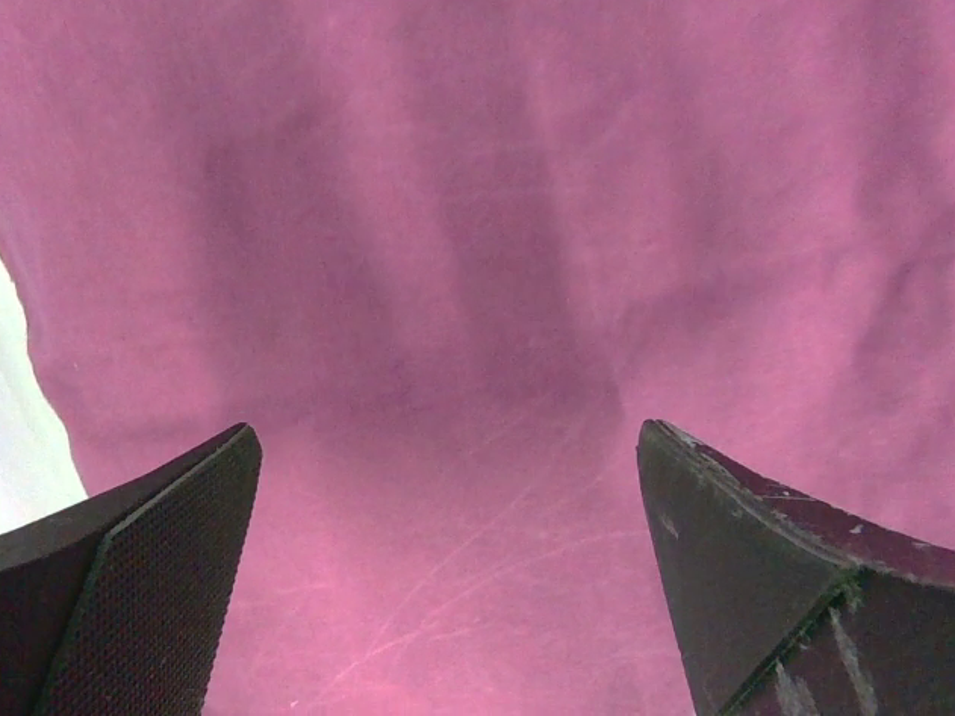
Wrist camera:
The arm's lateral step to align the jaws with the cloth near (x=477, y=262) is 0.3 inches to the right.
The forward distance from the fingertips along the gripper's axis to the cloth near (x=477, y=262) is 1.7 inches.
